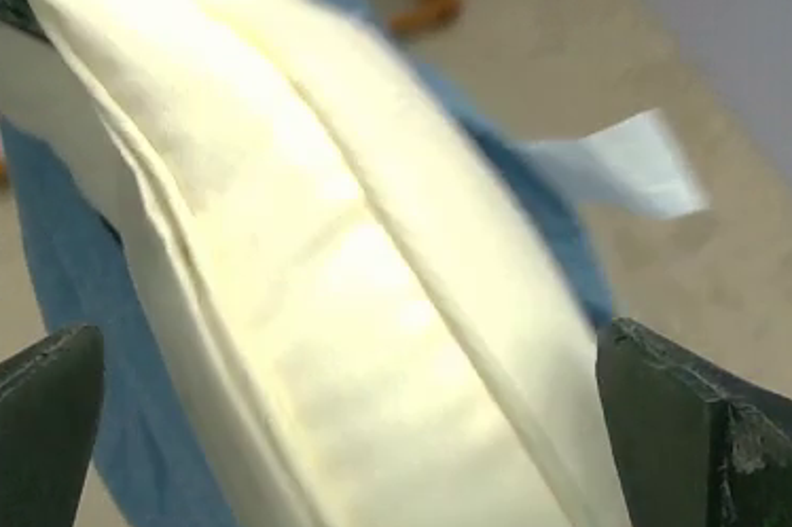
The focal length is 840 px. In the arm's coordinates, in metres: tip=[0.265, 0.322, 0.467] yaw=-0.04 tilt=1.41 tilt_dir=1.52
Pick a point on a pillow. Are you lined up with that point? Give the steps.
Pillow: pixel (375, 339)
Going straight down, the gripper lands at: (348, 332)
Offset right in the image ≈ 0.003 m
Offset up in the image ≈ -0.006 m
Image right, in the arm's axes = (cos(yaw), sin(yaw)) = (cos(-0.04), sin(-0.04)) = (0.999, -0.040)
Image up, in the arm's axes = (-sin(yaw), cos(yaw)) = (0.040, 0.999)
Move = offset right × image right + offset up × image up = 0.003 × (0.999, -0.040) + (-0.006) × (0.040, 0.999) = (0.003, -0.006) m
Target = tip + move = (0.265, 0.322) + (0.003, -0.006) = (0.268, 0.316) m
Length of the move = √(0.003² + (-0.006)²) = 0.007 m
Lined up (within 0.02 m)? 0.007 < 0.02, so yes
